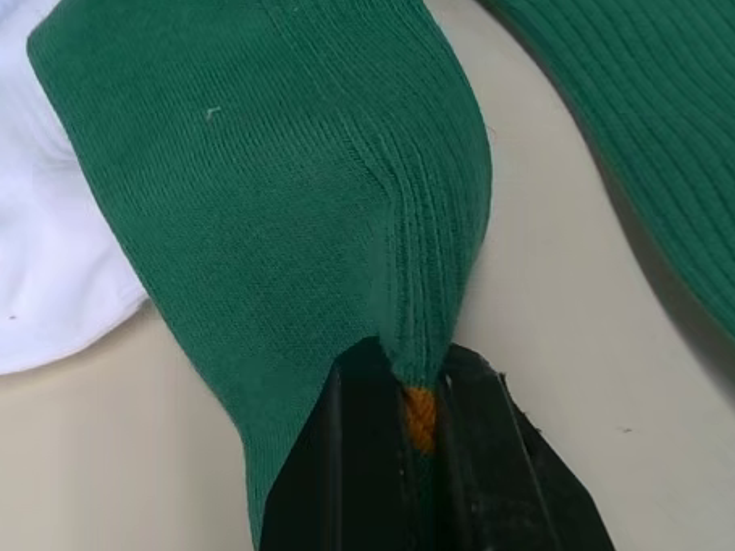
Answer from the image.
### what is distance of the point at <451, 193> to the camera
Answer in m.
It's roughly 0.103 m from the lens.

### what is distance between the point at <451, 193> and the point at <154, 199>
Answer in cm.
Straight line: 6.2 cm.

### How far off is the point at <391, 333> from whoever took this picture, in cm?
The depth is 8.3 cm.

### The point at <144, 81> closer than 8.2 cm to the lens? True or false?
False

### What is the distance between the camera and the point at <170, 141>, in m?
Its depth is about 0.131 m.

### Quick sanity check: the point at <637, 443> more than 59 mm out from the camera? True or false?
True

